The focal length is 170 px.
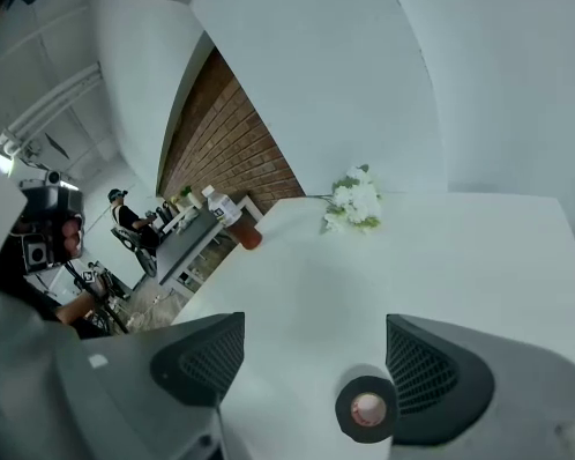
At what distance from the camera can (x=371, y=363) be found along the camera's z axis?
166 mm

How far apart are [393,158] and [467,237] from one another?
198 millimetres

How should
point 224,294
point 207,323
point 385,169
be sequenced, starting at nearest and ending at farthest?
point 207,323 → point 385,169 → point 224,294

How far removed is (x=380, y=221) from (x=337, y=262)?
11.7 centimetres

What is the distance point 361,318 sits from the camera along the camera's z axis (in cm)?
21.1

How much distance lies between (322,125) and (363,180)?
14.6 cm

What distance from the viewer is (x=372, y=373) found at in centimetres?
15.7

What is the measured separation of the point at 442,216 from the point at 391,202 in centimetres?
11.0

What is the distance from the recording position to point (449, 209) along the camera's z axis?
0.224m

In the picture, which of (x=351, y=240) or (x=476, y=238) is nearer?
(x=476, y=238)

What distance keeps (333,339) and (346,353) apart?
0.029m

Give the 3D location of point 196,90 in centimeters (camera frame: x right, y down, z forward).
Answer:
(-36.3, -52.0, 54.0)

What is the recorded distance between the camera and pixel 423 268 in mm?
199

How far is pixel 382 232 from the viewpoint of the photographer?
0.285 m

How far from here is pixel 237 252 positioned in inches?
21.08

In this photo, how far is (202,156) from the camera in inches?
35.37

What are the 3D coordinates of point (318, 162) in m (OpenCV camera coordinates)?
(0.072, -0.168, 0.411)

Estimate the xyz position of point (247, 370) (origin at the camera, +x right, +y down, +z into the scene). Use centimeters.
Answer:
(-7.5, 23.6, 25.2)

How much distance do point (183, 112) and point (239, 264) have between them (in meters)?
0.753

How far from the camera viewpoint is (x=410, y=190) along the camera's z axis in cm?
30.5

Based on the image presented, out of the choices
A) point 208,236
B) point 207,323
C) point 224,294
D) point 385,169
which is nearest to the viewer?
point 207,323

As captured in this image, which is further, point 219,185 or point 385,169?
point 219,185

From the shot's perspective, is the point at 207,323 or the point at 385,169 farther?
the point at 385,169
